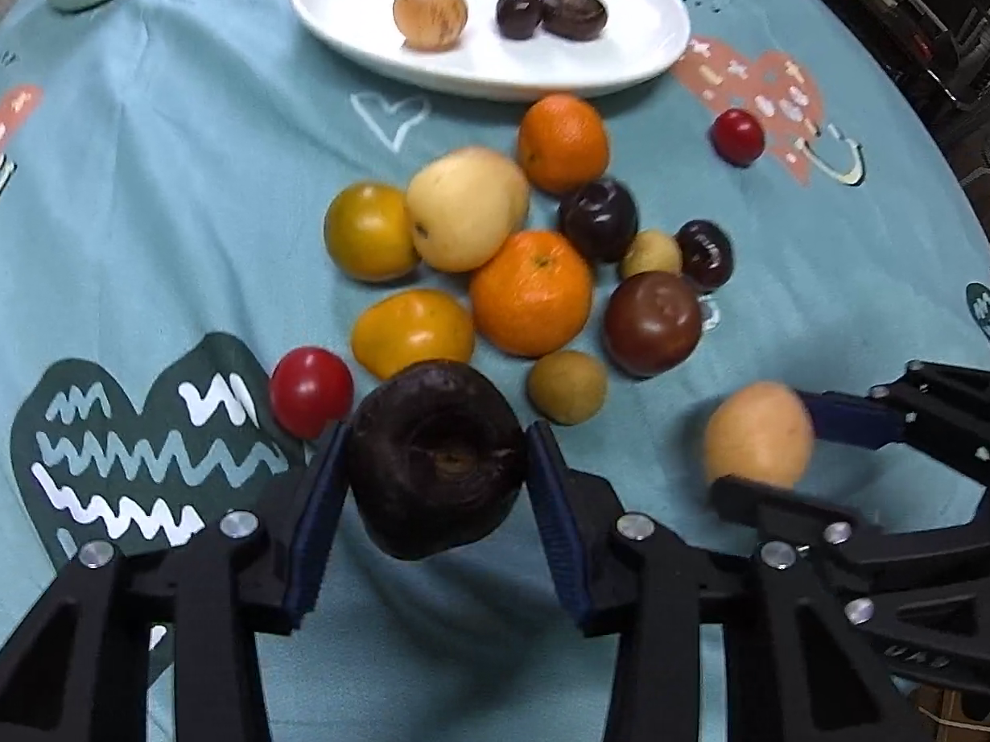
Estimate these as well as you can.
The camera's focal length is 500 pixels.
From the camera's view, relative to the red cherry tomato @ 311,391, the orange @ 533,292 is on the right.
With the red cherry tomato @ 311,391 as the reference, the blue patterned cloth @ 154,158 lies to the left in the picture.
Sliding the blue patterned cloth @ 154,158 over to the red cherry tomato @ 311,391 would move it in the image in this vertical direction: down.
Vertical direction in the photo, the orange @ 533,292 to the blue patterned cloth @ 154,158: up.
